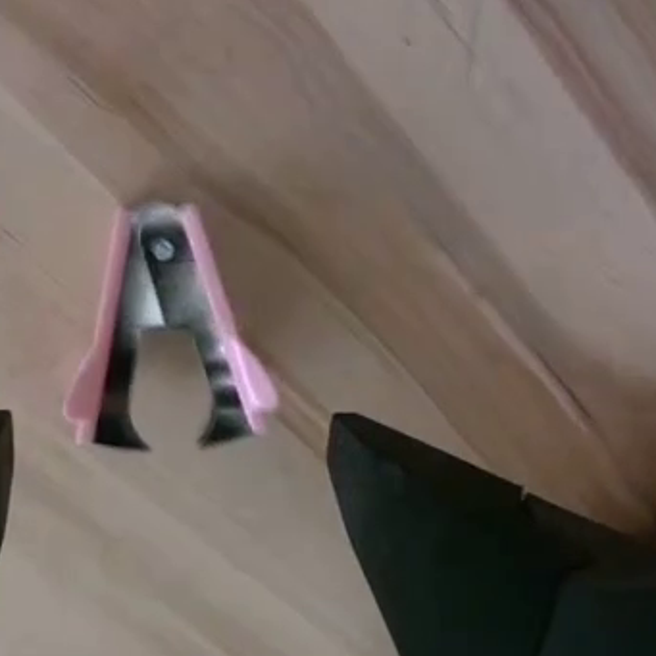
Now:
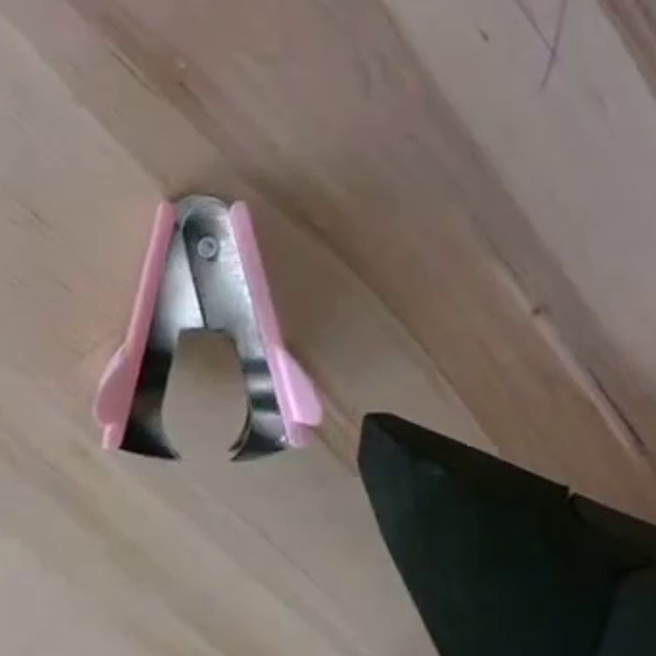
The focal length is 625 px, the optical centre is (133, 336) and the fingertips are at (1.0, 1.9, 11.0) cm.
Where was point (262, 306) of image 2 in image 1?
[218, 302]
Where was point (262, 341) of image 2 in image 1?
[220, 335]
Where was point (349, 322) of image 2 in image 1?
[301, 310]
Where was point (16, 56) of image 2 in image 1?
out of view
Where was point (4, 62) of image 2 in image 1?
out of view
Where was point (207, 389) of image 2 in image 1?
[171, 383]
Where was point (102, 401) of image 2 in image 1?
[73, 399]
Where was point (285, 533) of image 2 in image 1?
[256, 516]
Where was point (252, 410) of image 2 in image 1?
[217, 405]
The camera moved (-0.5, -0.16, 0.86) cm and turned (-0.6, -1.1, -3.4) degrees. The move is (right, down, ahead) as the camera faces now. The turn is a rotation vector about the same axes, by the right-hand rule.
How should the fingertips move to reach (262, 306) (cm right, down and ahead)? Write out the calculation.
In image 1: (218, 302)
Lens distortion: small
Corrected for the turn = (218, 302) rotated by (0.6, 1.1, 3.4) degrees = (232, 301)
Parallax in x = 232 - 262 = -30 px
Pixels from centre = 232 - 133 = 99 px
Depth = (focal length * move right - pixels from centre * move ahead) / parallax = (625 * (-0.5) - 99 * 0.86) / (-30) = (-312.5 - 85.14) / (-30) = -397.64 / (-30) = 13.3 cm
Right of the camera = (x - centre x) * depth / focal length = (262 - 133) * 13.3 / 625 = 2.7 cm
Down from the camera = (y - centre y) * depth / focal length = (306 - 336) * 13.3 / 625 = -0.6 cm
Offset = (right, down, depth) - fingertips = (2.7, -0.6, 13.3) - (1.0, 1.9, 11.0) = (1.7, -2.5, 2.3) cm
If I closed now, would that point be between the fingertips? no
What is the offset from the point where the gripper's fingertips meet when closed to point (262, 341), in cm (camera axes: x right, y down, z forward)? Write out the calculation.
In image 1: (220, 335)
Lens distortion: small
Corrected for the turn = (220, 335) rotated by (0.6, 1.1, 3.4) degrees = (232, 334)
Parallax in x = 232 - 262 = -30 px
Pixels from centre = 232 - 133 = 99 px
Depth = (focal length * move right - pixels from centre * move ahead) / parallax = (625 * (-0.5) - 99 * 0.86) / (-30) = (-312.5 - 85.14) / (-30) = -397.64 / (-30) = 13.3 cm
Right of the camera = (x - centre x) * depth / focal length = (262 - 133) * 13.3 / 625 = 2.7 cm
Down from the camera = (y - centre y) * depth / focal length = (341 - 336) * 13.3 / 625 = 0.1 cm
Offset = (right, down, depth) - fingertips = (2.7, 0.1, 13.3) - (1.0, 1.9, 11.0) = (1.7, -1.8, 2.3) cm
If I closed now, would that point be between the fingertips? no
